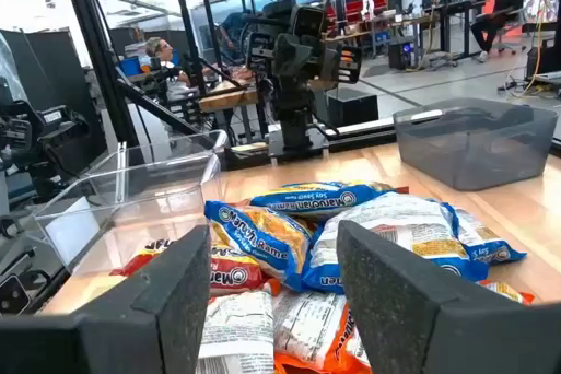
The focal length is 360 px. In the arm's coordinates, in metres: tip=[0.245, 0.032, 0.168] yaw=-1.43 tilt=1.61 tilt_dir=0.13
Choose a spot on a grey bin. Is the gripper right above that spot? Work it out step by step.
Grey bin: pixel (475, 141)
Spot straight below the gripper: below the image
Gap right in the image ~ 0.274 m
Gap up in the image ~ 0.340 m
Image right, in the arm's axes = (cos(yaw), sin(yaw)) = (cos(-1.43), sin(-1.43)) = (0.140, -0.990)
Image up, in the arm's axes = (-sin(yaw), cos(yaw)) = (0.990, 0.140)
Move = gap right * image right + gap up * image up = 0.274 * (0.140, -0.990) + 0.340 * (0.990, 0.140) = (0.375, -0.224) m
Target = tip + move = (0.245, 0.032) + (0.375, -0.224) = (0.620, -0.192) m
Distance to move = sqrt(0.375**2 + (-0.224)**2) = 0.437 m
Lined up (within 0.02 m)? 0.437 >= 0.02, so no
